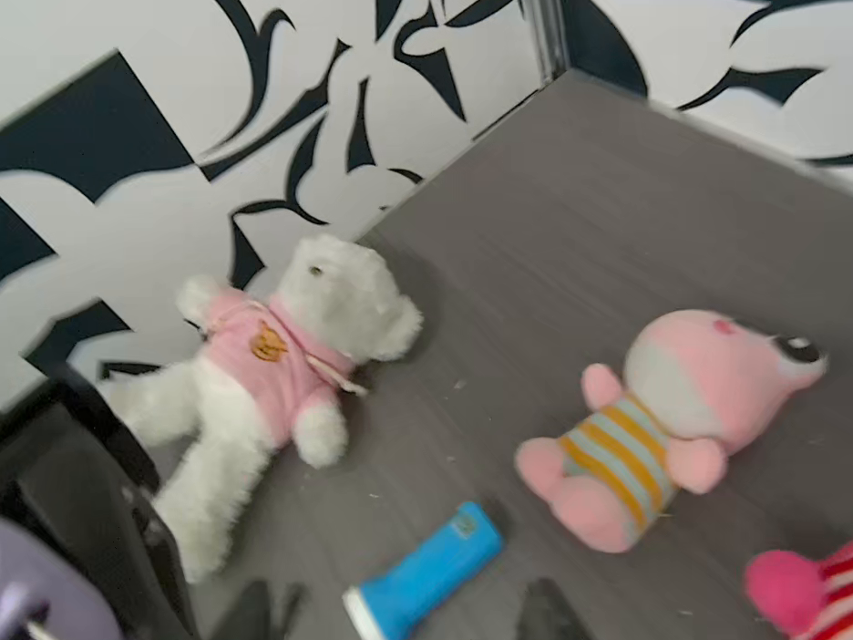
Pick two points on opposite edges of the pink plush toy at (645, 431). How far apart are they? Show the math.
Real size ≈ 17.3 cm
Opposite edges: (560, 520), (745, 329)
Size in pixels = sqrt((745 - 560)^2 + (520 - 329)^2) = 266 px
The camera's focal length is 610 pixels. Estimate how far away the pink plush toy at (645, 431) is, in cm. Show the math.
Depth = focal length * real size / size in pixels = 610 * 17.3 / 266 = 39.7 cm
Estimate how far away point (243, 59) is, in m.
0.641
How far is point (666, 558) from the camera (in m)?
0.423
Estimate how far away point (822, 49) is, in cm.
52.6
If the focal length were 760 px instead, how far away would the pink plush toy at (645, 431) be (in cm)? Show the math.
Depth = focal length * real size / size in pixels = 760 * 17.3 / 266 = 49.4 cm
